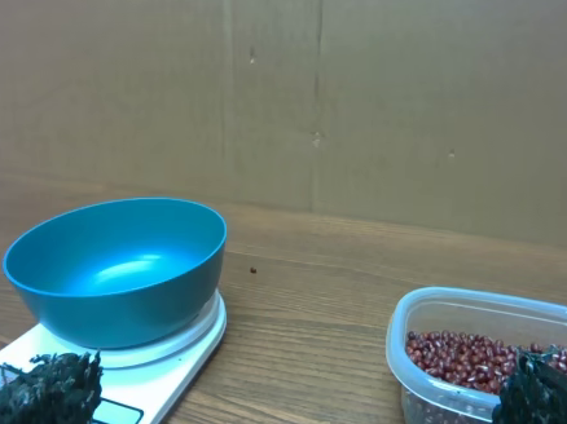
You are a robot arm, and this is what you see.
Q1. How should the gripper move sideways to get away from the white scale seen at (149, 372): to the left or to the right?
A1. Right

Q2. How should the gripper move laterally to line up with the blue bowl seen at (111, 268): to the right or to the left?
A2. Left

Q3. To get to the blue bowl seen at (111, 268), what vertical direction in the photo does the white scale seen at (149, 372) need to move in?
A3. Up

